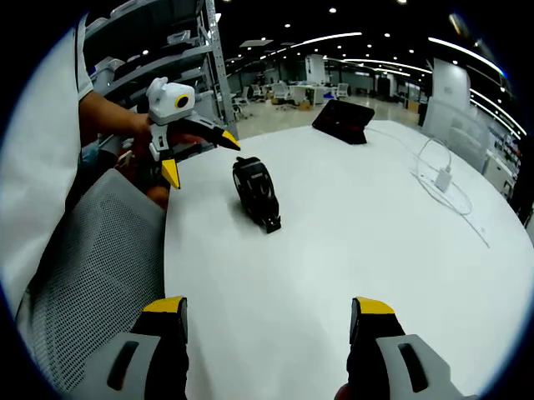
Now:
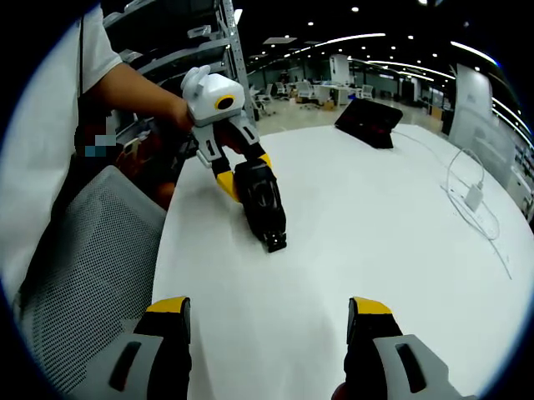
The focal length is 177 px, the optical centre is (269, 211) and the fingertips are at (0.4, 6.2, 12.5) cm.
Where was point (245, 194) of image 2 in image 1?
[245, 185]
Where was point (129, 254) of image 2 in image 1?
[134, 251]
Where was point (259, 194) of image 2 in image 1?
[257, 184]
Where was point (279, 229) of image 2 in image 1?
[274, 213]
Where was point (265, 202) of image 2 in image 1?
[263, 190]
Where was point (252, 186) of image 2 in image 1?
[251, 178]
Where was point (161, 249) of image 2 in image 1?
[166, 245]
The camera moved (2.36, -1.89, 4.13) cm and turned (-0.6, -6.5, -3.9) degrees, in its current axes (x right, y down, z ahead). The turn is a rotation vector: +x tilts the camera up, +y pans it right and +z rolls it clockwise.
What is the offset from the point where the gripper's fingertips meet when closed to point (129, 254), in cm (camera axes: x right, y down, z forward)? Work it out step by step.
Match in image 1: (134, 251)
Lens distortion: too large to triangulate
Depth ≈ 21.2 cm
Right of the camera ≈ -22.5 cm
Down from the camera ≈ 7.0 cm
From the fingertips = (right, down, depth) − fingertips = (-22.5, 7.0, 21.2) − (0.4, 6.2, 12.5) = (-22.9, 0.8, 8.7) cm
Between the fingers? no
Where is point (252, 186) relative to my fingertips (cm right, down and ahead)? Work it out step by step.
Match in image 1: (251, 178)
Lens distortion: small
Corrected for the turn = (251, 178) rotated by (0.6, 6.5, 3.9) degrees = (273, 176)
Disparity in x = 273 − 252 = 21 px
Pixels from centre = 273 − 269 = 4 px
Depth = (focal length × move right − pixels from centre × move ahead) / disparity = (177 × 2.36 − 4 × 4.13) / 21 = (417.72 − 16.52) / 21 = 401.2 / 21 = 19.1 cm
Right of the camera = (x − centre x) × depth / focal length = (252 − 269) × 19.1 / 177 = -1.8 cm
Down from the camera = (y − centre y) × depth / focal length = (186 − 211) × 19.1 / 177 = -2.7 cm
From the fingertips = (right, down, depth) − fingertips = (-1.8, -2.7, 19.1) − (0.4, 6.2, 12.5) = (-2.2, -8.9, 6.6) cm
Between the fingers? no
